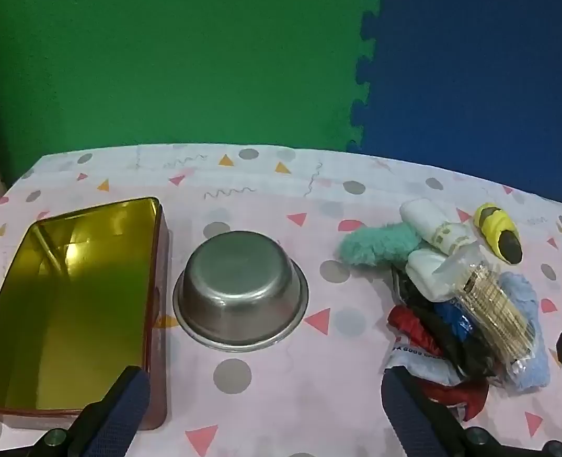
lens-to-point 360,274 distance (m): 0.324
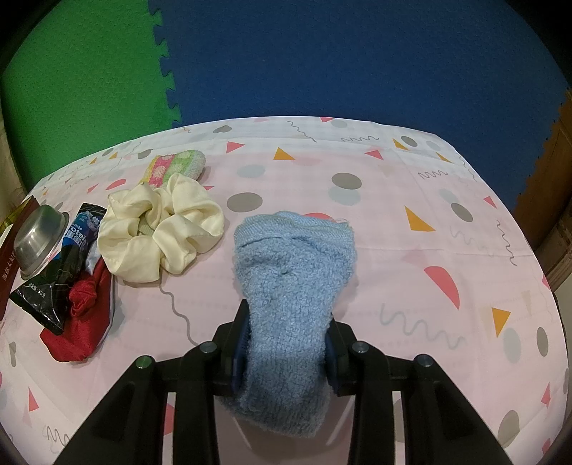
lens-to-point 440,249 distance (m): 0.151
